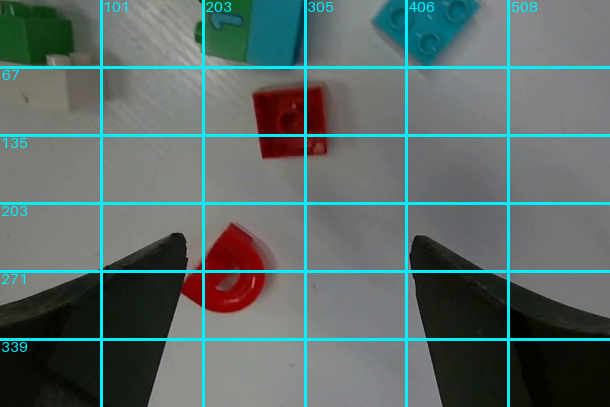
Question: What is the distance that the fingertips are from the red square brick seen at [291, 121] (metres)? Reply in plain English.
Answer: The distance separating the red square brick seen at [291, 121] from the fingertips is 0.064 m.

